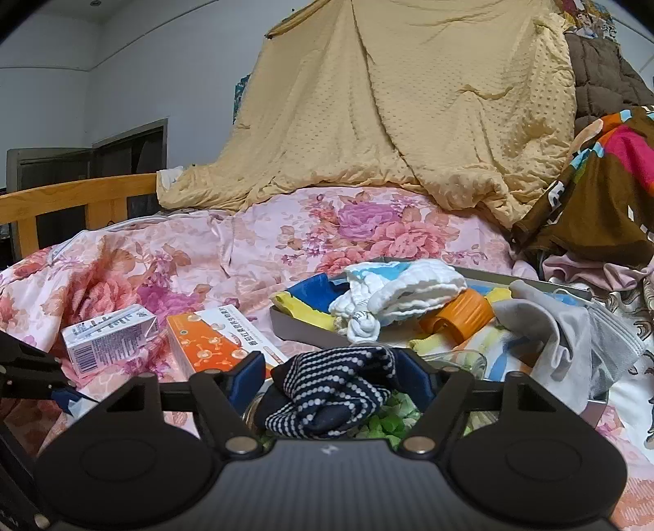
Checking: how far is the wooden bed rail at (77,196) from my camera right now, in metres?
Depth: 0.467 m.
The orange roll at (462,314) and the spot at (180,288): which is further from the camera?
The spot at (180,288) lies farther out.
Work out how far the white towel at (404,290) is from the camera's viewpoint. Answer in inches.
Around 9.9 in.
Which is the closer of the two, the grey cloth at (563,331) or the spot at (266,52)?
The grey cloth at (563,331), I think.
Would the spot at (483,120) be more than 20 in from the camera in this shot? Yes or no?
Yes
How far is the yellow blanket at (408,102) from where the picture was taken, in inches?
Maybe 31.3 in.
